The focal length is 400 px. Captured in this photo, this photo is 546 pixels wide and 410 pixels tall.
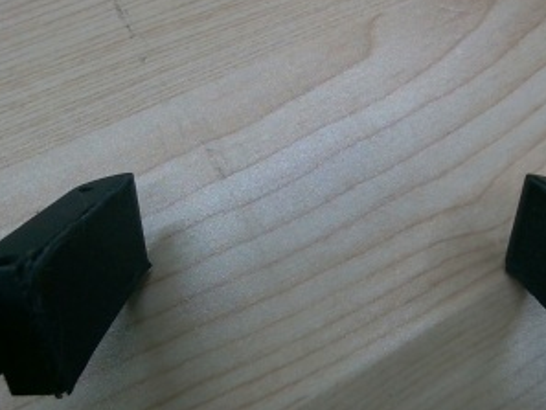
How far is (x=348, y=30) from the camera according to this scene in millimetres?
124

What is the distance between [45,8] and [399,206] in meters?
0.127

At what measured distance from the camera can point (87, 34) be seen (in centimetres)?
12.7

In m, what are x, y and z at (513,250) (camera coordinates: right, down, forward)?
(0.056, 0.011, 0.088)

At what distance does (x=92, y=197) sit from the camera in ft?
0.248

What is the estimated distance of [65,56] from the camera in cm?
12.4

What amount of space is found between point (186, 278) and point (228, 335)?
17 mm

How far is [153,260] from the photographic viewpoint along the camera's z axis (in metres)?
0.099

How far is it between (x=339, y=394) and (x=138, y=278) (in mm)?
51

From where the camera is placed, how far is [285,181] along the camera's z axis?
10.5cm

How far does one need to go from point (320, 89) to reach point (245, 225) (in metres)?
0.047

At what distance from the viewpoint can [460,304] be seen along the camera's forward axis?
3.58 inches

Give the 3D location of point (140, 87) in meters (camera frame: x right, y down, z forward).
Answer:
(-0.038, -0.034, 0.119)

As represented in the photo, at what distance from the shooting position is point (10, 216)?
0.104m

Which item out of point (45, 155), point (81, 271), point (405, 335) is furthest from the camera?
point (45, 155)

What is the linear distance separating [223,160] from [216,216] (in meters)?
0.016

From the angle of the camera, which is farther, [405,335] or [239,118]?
[239,118]

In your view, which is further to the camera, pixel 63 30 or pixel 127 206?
pixel 63 30

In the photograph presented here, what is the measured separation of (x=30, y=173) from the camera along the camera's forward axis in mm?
109

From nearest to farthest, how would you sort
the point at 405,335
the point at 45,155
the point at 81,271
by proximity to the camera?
1. the point at 81,271
2. the point at 405,335
3. the point at 45,155

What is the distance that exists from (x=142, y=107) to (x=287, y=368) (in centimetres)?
8.1

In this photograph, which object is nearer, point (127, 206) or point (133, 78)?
point (127, 206)

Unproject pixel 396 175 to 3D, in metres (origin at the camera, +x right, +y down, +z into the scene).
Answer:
(0.033, -0.008, 0.104)
